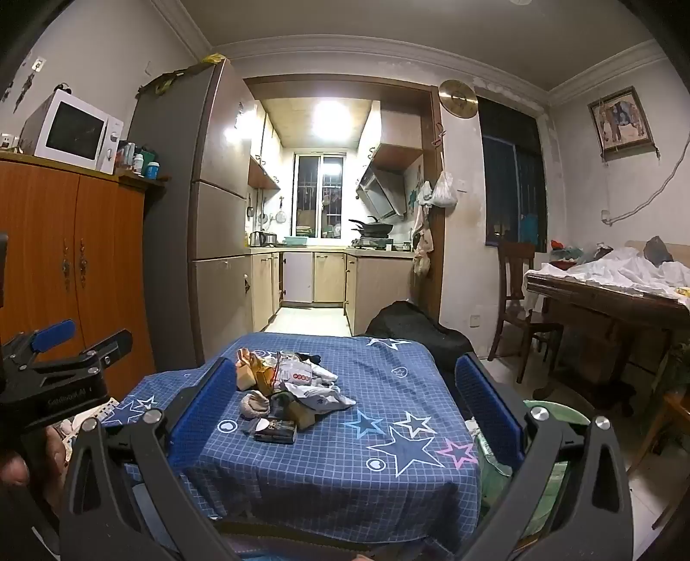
Is the spot at pixel (536, 158) more in the foreground than the spot at pixel (239, 252)?
no

How far is the spot at pixel (453, 237) from me, looking through this camera?
roughly 171 cm

Which one is closer up, the spot at pixel (279, 227) or the spot at pixel (499, 230)?
the spot at pixel (499, 230)

what's the real distance the spot at pixel (239, 252) to the spot at pixel (499, 230)
roughly 186 cm

Checking: how far is the spot at pixel (281, 263) from my camera right now?
roughly 339 cm

Find the depth of the spot at pixel (342, 150).
roughly 364 cm

